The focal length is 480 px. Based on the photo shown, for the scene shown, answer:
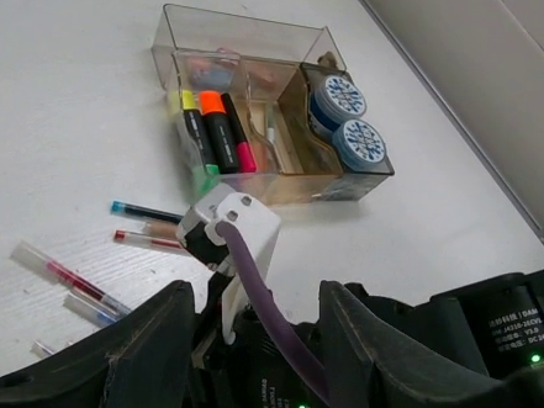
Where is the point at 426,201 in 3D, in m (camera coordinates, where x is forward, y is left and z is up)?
(0.660, -0.211, 0.003)

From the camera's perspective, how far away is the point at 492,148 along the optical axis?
822 millimetres

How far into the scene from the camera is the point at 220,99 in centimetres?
54.7

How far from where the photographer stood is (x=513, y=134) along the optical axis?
2.594ft

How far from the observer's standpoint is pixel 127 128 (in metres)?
0.511

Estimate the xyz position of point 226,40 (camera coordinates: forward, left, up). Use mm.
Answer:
(617, 57, 204)

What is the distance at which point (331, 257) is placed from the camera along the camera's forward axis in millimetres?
535

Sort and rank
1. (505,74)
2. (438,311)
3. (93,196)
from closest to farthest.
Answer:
(438,311)
(93,196)
(505,74)

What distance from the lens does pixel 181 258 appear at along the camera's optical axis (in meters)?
0.457

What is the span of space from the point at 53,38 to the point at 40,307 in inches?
12.09

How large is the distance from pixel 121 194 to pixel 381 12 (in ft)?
2.193

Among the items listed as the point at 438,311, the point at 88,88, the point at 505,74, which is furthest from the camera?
the point at 505,74

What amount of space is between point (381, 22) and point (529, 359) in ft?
2.476

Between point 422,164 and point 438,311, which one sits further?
point 422,164

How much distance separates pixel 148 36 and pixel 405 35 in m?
0.501

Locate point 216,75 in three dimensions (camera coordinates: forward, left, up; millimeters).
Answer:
(559, 63, 145)

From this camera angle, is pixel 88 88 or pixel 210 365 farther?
pixel 88 88

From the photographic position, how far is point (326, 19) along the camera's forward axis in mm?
792

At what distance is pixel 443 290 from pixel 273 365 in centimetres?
39.4

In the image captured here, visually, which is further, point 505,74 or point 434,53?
point 434,53

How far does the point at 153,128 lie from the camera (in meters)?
0.525

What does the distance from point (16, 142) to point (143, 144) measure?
11.9cm

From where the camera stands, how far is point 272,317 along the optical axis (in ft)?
0.601
